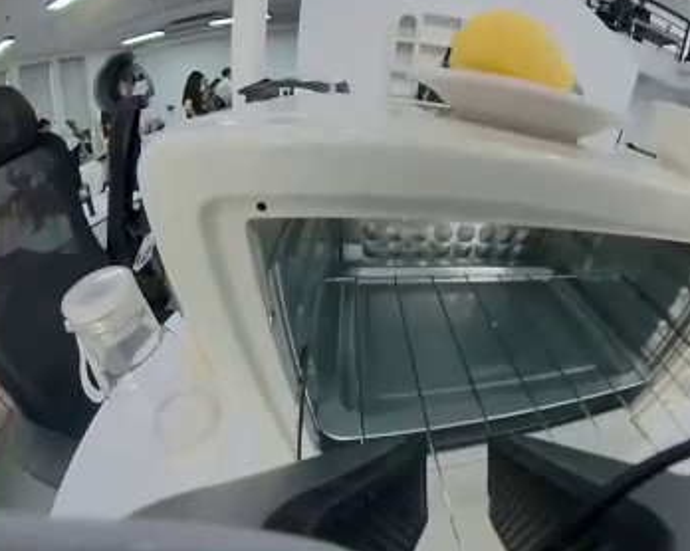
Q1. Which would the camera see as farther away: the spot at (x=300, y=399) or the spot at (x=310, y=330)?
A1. The spot at (x=310, y=330) is further.

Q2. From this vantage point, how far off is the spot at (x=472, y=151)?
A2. Somewhere near 7.6 cm.

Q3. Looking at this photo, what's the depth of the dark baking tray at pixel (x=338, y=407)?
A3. About 21.2 cm.

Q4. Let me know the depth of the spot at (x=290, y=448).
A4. Estimated at 17.3 cm.

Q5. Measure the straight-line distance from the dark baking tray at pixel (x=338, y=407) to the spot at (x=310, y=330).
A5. They're about 6.2 cm apart.

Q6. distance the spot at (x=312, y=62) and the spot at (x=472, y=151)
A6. roughly 390.0 cm

